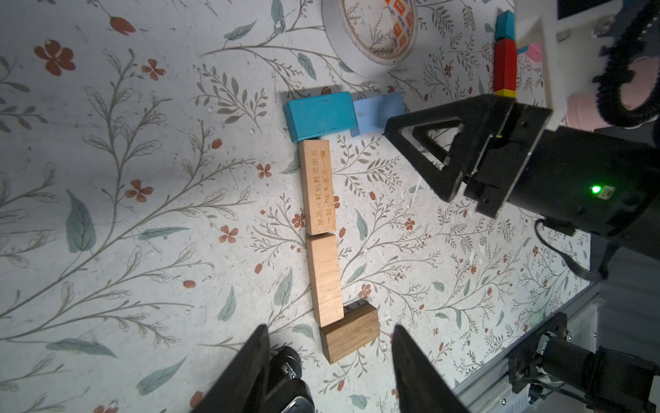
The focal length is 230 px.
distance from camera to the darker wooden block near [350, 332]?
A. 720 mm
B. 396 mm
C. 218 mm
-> C
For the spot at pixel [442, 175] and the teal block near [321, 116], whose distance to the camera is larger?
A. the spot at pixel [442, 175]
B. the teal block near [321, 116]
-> B
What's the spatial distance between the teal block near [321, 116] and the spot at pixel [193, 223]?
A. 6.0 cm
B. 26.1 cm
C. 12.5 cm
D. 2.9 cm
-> C
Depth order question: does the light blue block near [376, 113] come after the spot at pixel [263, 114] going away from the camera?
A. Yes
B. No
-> A
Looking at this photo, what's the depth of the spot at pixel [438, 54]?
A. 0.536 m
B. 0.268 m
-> B
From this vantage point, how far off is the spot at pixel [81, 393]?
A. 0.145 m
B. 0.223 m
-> A
